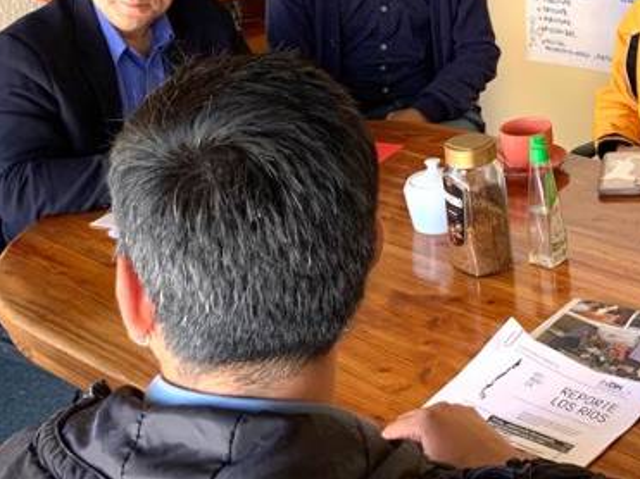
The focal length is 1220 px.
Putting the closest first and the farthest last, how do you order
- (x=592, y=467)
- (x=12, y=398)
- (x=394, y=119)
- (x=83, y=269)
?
1. (x=592, y=467)
2. (x=83, y=269)
3. (x=394, y=119)
4. (x=12, y=398)

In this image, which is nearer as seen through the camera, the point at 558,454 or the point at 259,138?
the point at 259,138

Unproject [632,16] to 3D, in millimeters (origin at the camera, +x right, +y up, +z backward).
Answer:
(704, 505, -2687)

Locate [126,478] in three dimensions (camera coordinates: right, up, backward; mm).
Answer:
(-129, -161, -860)

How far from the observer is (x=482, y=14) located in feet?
9.85

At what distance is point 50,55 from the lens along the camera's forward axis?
2331 millimetres

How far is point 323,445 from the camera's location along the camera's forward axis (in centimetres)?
85

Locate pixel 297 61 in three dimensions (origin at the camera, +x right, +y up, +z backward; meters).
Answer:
(-0.02, 0.15, -1.01)

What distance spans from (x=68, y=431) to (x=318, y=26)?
7.14ft

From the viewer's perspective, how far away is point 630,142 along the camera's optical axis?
2539mm

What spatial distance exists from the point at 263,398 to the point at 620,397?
0.57 meters

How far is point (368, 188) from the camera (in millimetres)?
968

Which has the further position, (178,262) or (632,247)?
(632,247)

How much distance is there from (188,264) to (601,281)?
0.88 metres

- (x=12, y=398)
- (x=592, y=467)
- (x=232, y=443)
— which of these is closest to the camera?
(x=232, y=443)

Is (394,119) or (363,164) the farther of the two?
(394,119)

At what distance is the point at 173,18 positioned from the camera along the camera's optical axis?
2.56 meters

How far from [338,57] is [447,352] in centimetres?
162

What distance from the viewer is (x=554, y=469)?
3.54ft

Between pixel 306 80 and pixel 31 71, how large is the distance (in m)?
1.45

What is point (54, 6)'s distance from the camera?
2.42 m

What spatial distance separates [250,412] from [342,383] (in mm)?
637

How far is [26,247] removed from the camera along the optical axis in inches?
82.3
